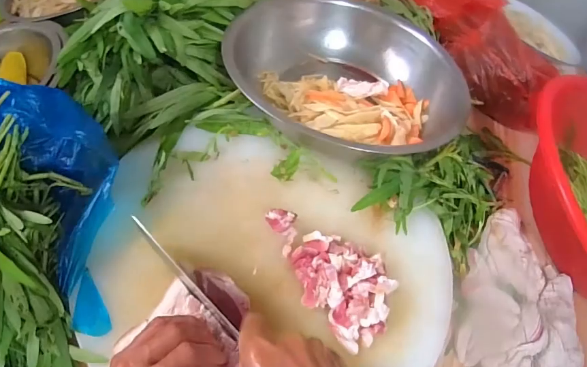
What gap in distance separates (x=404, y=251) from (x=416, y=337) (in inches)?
3.75

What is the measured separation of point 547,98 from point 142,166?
1.741 feet

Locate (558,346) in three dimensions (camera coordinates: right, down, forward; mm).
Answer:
(328, 170, 403)

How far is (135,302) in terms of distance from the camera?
40.4cm

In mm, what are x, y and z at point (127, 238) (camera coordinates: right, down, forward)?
(-181, 58, 431)

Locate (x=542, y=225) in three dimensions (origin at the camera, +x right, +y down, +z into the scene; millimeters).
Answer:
(355, 40, 519)

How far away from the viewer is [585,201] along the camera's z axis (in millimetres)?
453

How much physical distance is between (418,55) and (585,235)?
318 millimetres

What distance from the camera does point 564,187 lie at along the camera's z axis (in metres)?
0.416

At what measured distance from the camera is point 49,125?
1.338 feet

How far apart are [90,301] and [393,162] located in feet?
1.205

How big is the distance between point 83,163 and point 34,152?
6.0 centimetres

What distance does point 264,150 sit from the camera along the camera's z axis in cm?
51.3

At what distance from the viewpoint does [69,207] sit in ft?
1.427

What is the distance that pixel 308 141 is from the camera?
487 mm

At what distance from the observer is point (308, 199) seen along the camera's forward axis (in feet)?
1.587

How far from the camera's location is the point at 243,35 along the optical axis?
0.505m
